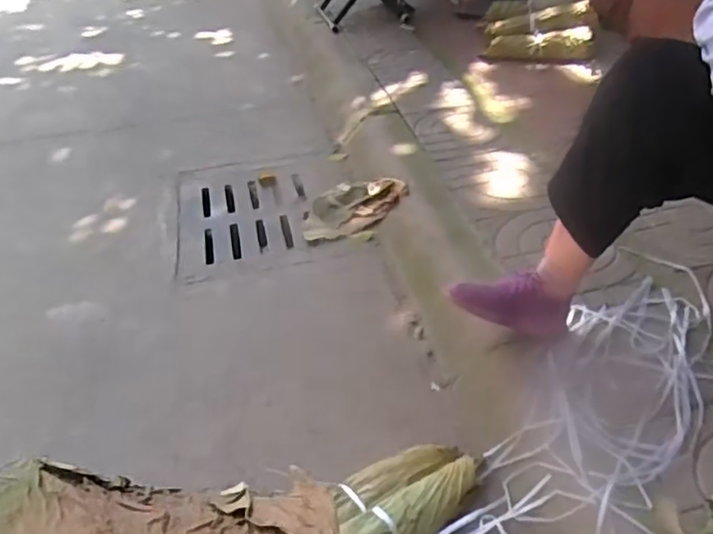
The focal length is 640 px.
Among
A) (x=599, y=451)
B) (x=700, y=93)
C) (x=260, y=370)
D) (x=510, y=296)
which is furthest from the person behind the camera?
(x=260, y=370)

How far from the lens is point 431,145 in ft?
5.496

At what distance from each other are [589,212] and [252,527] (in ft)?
2.443

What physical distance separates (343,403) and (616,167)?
619 millimetres

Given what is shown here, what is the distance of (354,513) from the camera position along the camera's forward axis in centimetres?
93.2

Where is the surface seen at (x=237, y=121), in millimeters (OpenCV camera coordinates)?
(-391, -477, 2140)

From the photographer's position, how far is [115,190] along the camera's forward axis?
1.837 m

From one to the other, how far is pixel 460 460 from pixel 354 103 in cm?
126.3

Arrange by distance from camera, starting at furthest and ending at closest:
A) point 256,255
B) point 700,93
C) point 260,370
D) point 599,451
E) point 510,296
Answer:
1. point 256,255
2. point 260,370
3. point 510,296
4. point 599,451
5. point 700,93

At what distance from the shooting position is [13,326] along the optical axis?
133.7 cm

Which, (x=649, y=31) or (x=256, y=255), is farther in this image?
(x=649, y=31)

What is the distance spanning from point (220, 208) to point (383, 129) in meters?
0.500

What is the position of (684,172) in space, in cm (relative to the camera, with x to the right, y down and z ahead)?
(44.9, -12.9, 86.1)

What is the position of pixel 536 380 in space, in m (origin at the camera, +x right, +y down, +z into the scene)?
(0.298, 0.188, 1.050)

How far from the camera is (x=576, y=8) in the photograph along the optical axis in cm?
197.2

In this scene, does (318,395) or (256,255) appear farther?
(256,255)

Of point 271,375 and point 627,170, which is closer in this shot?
point 627,170

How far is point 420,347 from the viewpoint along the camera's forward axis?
1248 mm

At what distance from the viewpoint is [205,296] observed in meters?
1.421

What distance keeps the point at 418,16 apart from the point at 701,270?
1.760m

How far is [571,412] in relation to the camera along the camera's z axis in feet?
3.192

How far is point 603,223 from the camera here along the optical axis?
3.179 ft

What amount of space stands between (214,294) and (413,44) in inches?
51.74
